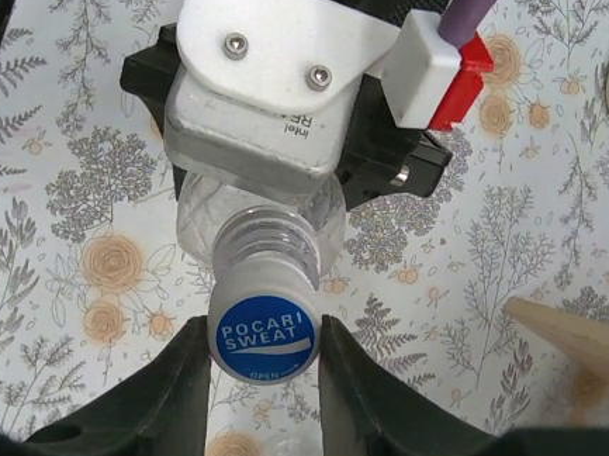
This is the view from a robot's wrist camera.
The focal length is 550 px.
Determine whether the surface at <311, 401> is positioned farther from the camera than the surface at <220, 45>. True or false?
True.
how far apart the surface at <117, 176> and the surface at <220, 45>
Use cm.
26.9cm.
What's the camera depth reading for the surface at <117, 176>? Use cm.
37.0cm.
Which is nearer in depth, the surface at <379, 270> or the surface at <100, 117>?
The surface at <100, 117>.
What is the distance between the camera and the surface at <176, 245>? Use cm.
38.4cm.
